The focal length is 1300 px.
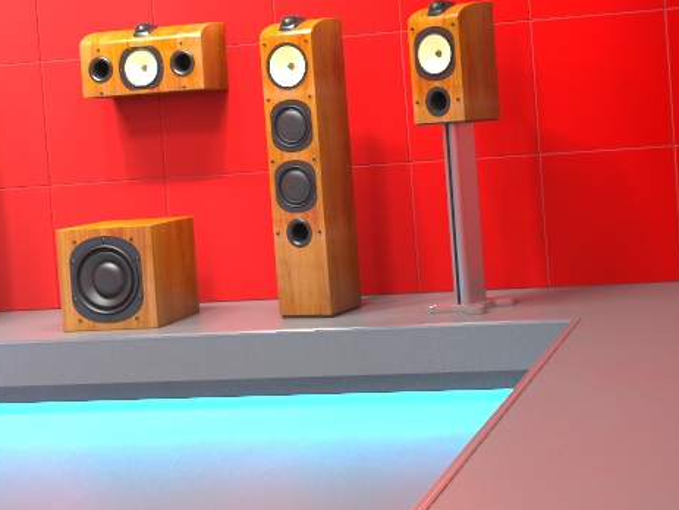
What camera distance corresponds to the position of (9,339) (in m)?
4.71

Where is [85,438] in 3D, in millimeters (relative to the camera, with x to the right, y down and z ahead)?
(-767, 557, 4179)

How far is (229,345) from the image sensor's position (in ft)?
14.4

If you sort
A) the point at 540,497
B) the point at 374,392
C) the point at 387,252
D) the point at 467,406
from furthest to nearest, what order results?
the point at 387,252
the point at 374,392
the point at 467,406
the point at 540,497

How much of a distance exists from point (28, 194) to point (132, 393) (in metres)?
1.15

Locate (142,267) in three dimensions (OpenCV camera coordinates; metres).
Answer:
(-0.67, 0.04, 4.65)

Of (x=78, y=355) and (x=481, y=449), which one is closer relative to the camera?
(x=481, y=449)

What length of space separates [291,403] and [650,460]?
7.16ft

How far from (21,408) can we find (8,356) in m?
0.23

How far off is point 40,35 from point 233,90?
2.80 ft

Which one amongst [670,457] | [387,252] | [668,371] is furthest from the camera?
[387,252]

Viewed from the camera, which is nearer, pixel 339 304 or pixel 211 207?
pixel 339 304

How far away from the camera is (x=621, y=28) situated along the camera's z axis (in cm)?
463

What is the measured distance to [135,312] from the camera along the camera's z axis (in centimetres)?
467

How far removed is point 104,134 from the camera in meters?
5.32

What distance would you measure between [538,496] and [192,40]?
309cm

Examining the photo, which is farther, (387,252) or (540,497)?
(387,252)

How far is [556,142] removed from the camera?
15.6 ft

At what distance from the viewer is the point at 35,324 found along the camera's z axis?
16.5 feet

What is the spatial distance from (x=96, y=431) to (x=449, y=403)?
1110 millimetres

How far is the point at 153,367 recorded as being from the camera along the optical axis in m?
4.47

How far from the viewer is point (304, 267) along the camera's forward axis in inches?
179

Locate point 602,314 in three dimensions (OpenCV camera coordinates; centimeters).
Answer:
(83, 19, 408)
